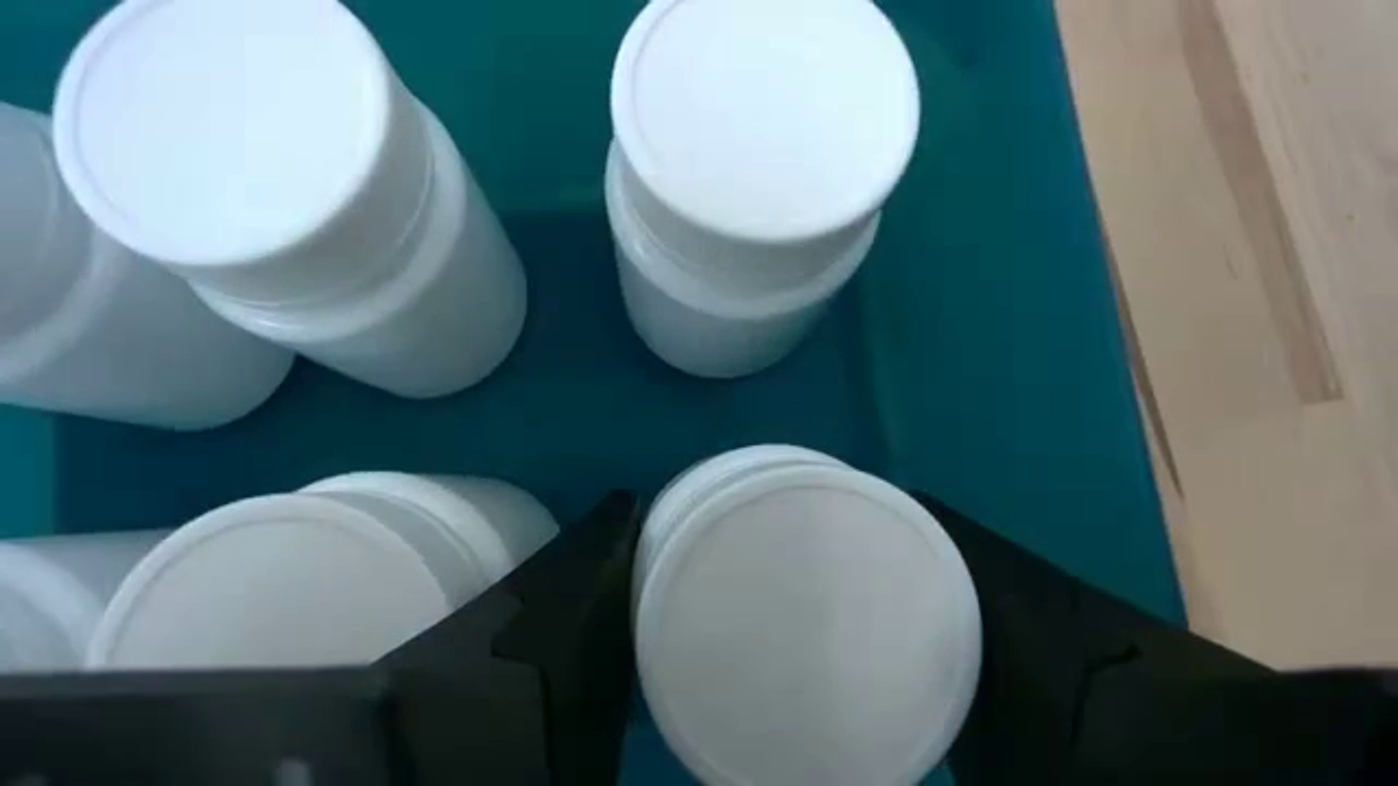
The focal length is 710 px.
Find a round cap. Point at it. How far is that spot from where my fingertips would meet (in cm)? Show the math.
Where the fingertips would meet: pixel (771, 523), depth ≈ 11.0 cm
Round cap: pixel (765, 88), depth ≈ 8.6 cm
Forward = object depth − fingertip depth = 8.6 − 11.0 = -2.4 cm
Right of the fingertips ≈ -0.3 cm
Down from the fingertips ≈ -5.7 cm
Distance = √(forward² + right² + down²) = √((-2.4)² + (-0.3)² + (-5.7)²) = 6.2 cm
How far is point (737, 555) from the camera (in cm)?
7.8
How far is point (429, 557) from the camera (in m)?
0.083
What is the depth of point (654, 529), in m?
0.092
